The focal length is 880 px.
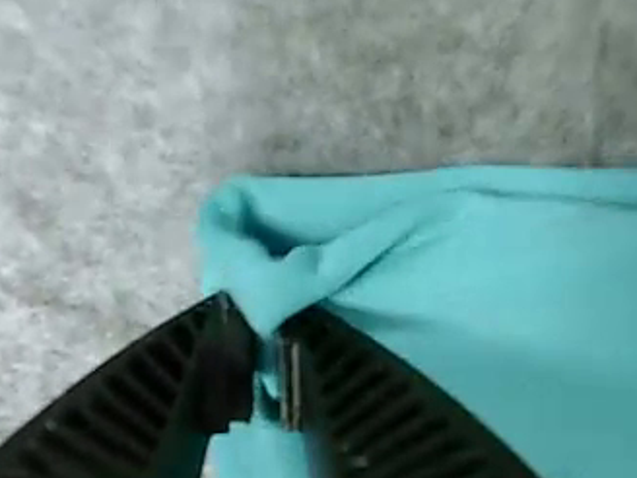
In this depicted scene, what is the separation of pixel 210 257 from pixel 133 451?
0.126 ft

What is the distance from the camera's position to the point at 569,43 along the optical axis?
4.86 inches

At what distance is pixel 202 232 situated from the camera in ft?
0.428

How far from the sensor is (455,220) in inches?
4.93

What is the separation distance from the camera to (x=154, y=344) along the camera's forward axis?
0.112 meters

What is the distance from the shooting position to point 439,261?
128mm

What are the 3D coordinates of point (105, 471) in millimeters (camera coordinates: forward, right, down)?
(92, -22, 24)

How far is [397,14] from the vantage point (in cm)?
12.1

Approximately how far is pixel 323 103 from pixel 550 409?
58 mm

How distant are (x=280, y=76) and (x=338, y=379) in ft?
0.142

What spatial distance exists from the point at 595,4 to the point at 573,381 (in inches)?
2.18

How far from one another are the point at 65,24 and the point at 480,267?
0.068m

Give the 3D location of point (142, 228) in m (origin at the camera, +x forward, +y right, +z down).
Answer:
(0.136, -0.027, -0.002)

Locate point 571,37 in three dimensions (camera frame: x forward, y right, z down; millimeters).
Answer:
(123, 35, -28)

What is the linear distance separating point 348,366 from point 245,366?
1.4 centimetres

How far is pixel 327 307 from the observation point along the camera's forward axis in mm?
129

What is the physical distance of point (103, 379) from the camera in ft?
0.346

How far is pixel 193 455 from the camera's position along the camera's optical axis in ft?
0.349
